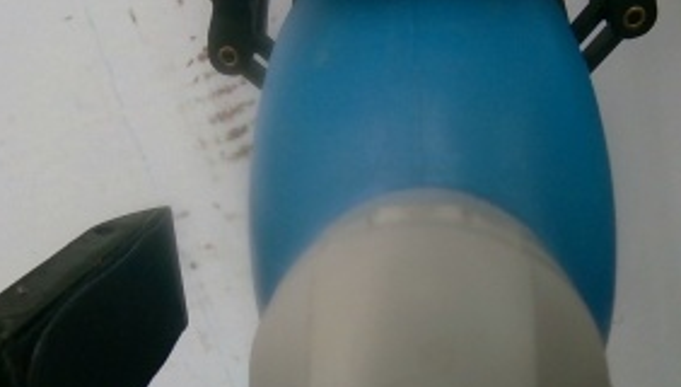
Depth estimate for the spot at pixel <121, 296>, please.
9.0 centimeters
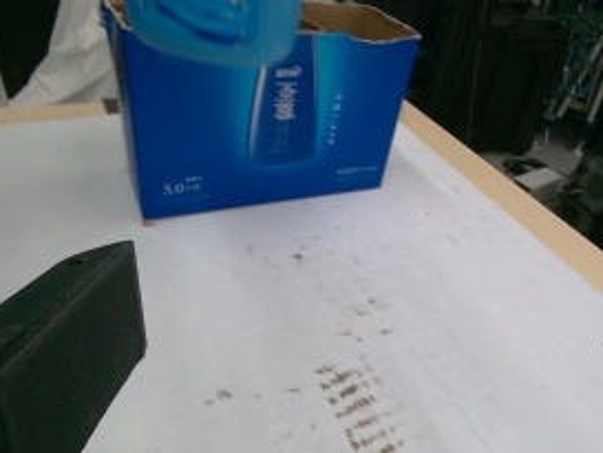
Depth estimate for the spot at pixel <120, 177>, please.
48.6 centimeters
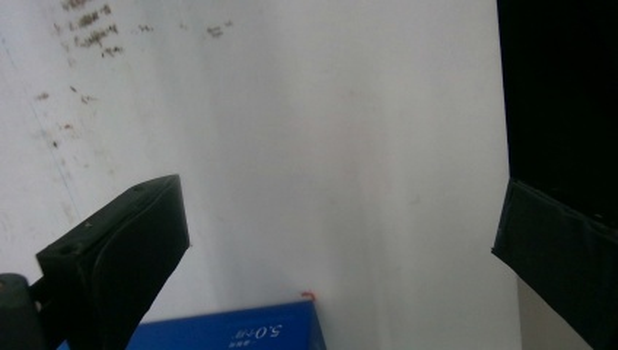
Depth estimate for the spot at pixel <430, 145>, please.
20.2 centimeters
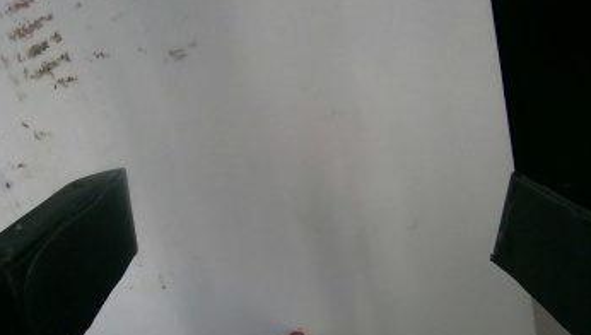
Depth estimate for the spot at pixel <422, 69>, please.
20.1 centimeters
